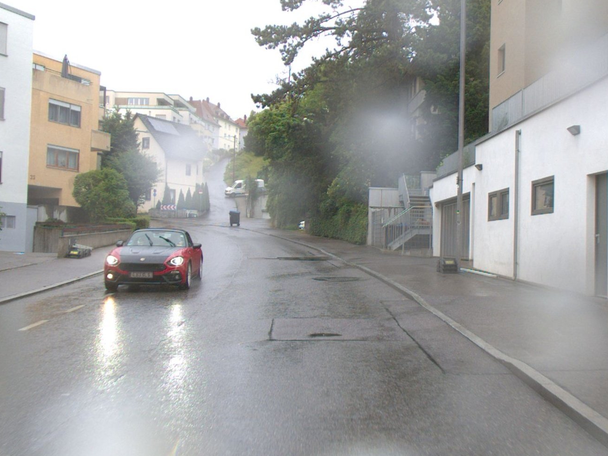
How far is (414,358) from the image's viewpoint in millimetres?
8469

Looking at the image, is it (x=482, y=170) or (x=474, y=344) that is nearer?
(x=474, y=344)

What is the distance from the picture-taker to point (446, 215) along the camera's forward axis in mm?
31969

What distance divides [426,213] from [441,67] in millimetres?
7521

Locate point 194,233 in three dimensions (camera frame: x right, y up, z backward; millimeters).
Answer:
(-2314, -107, -16210)

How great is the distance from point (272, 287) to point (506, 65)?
15.9 m

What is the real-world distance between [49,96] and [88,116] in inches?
141

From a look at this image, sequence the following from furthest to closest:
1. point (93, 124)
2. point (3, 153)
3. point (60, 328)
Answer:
point (93, 124)
point (3, 153)
point (60, 328)

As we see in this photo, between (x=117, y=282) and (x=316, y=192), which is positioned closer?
(x=117, y=282)

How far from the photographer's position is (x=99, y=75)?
57.5 m

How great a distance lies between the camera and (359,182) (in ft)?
129

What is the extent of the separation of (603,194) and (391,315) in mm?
4581

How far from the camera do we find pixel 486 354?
839cm

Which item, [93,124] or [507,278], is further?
[93,124]

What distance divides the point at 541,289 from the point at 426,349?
680 cm

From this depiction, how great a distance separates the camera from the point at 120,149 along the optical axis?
208 feet

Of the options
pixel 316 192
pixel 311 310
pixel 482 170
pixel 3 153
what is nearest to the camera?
pixel 311 310

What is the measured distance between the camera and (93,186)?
41.9 m

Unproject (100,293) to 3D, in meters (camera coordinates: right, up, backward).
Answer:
(-4.12, -1.28, -15.70)

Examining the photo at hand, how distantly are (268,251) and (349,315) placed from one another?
72.7ft

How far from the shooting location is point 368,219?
38.2 meters

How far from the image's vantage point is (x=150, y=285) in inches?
631

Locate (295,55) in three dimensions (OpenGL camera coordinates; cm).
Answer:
(-48, 977, -4476)
